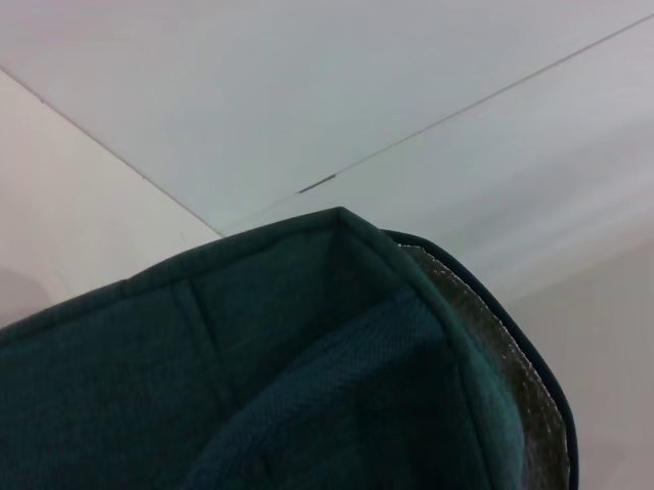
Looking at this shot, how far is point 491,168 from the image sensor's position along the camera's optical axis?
0.815m

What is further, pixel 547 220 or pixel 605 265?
pixel 605 265

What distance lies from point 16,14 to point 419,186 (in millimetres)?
520

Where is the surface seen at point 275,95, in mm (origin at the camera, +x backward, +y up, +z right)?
(-509, 122, -42)

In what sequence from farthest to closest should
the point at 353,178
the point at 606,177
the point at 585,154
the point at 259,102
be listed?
the point at 606,177, the point at 585,154, the point at 353,178, the point at 259,102

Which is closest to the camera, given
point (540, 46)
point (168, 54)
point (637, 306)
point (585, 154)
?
point (168, 54)

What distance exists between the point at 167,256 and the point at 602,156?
69.4 centimetres

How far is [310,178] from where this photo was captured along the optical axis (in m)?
0.656

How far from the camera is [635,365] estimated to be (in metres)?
1.659

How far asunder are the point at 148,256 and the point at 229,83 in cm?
14.7

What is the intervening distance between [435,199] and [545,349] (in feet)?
3.404

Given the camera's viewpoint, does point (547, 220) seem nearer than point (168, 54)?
No

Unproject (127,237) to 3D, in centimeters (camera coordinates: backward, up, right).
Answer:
(-46.1, 0.5, -14.7)

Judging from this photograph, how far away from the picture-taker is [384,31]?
1.605 ft

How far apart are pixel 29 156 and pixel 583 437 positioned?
1.617 m

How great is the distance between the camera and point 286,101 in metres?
0.521

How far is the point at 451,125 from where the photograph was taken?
0.669 m

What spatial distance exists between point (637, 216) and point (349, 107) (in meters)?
1.025

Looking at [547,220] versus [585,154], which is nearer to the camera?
[585,154]

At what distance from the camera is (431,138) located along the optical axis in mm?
678

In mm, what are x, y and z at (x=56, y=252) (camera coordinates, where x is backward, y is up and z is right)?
(-359, -4, -155)

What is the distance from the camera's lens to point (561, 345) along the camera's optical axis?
1.708 metres

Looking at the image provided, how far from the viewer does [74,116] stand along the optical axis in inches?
17.47
